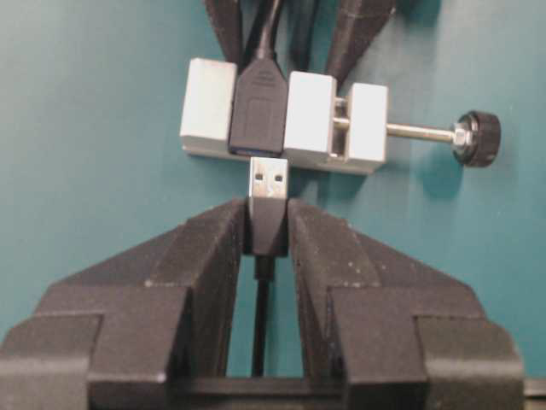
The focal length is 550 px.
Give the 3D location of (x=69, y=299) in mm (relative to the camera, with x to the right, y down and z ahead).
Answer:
(-29, 13, 81)

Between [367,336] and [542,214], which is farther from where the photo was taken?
[542,214]

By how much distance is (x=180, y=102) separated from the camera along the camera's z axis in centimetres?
18.8

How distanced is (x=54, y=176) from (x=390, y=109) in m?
0.116

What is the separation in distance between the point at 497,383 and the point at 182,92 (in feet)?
0.480

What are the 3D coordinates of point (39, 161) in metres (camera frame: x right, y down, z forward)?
(-0.075, -0.017, 0.181)

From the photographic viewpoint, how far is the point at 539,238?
0.624 ft

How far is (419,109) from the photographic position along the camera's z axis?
0.194 m

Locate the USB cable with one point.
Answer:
(269, 218)

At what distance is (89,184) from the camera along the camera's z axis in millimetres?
181

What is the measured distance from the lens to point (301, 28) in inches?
7.66

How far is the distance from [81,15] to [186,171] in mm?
66

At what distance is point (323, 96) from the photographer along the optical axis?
0.164 metres

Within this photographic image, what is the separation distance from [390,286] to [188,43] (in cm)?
13.4

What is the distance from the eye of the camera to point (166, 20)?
7.59 inches

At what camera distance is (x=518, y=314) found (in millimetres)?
186

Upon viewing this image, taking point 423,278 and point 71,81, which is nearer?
point 423,278

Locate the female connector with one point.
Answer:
(260, 106)
